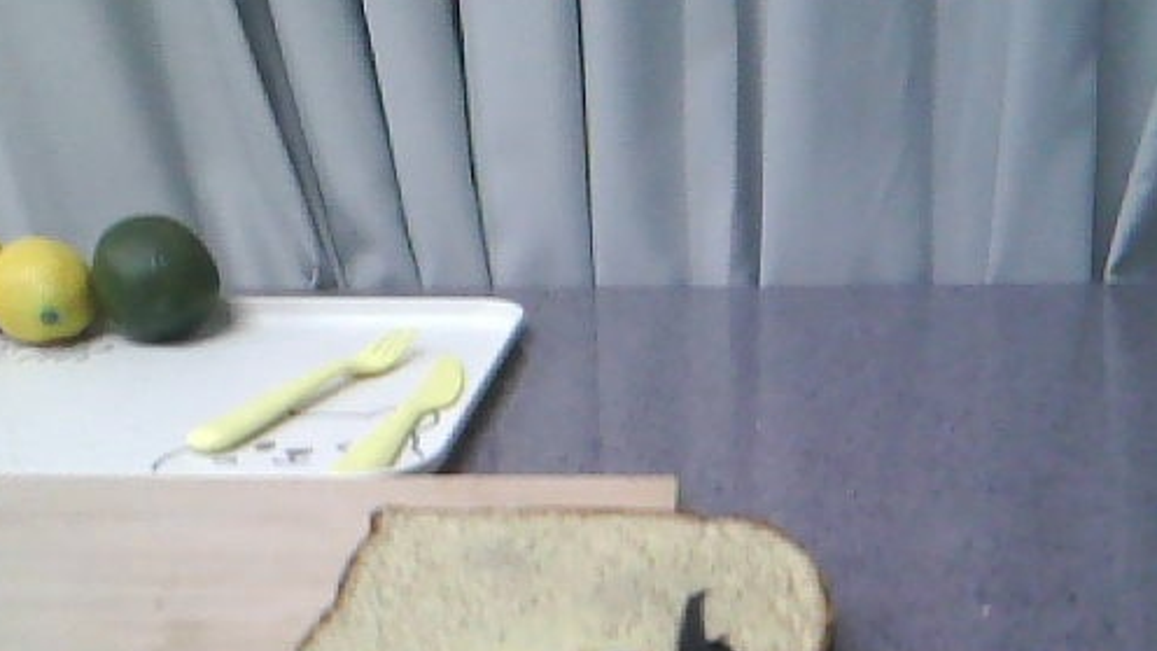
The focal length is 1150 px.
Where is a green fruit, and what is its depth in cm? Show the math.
Location: (155, 276)
Edge pixels: (155, 215), (155, 341)
Size in pixels = 341 − 215 = 126 px
Physical size ≈ 7.2 cm
Depth = focal length × physical size / size in pixels = 1150 × 7.2 / 126 = 65.7 cm
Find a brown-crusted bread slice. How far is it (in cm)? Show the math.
Location: (456, 649)
Edge pixels: (300, 647), (829, 628)
Size in pixels = √((829 − 300)² + (647 − 628)²) = 529 px
Physical size ≈ 14.0 cm
Depth = focal length × physical size / size in pixels = 1150 × 14.0 / 529 = 30.4 cm
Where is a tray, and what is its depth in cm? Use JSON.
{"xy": [103, 404], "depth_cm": 57.1}
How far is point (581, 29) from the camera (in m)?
0.725
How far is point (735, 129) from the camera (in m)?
0.741
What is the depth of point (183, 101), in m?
0.757
